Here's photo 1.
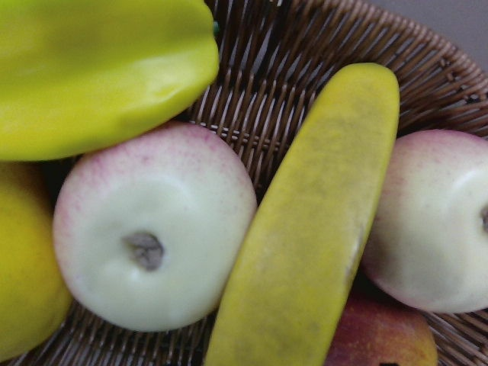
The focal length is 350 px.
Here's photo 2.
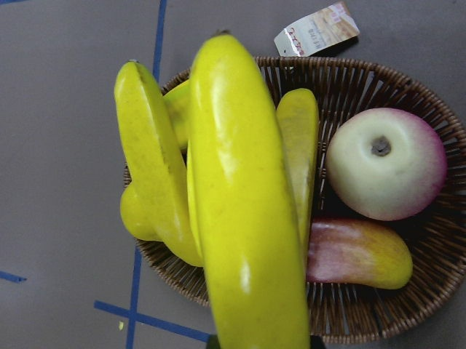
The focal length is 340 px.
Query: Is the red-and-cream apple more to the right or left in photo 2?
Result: right
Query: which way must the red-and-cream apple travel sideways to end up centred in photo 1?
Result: right
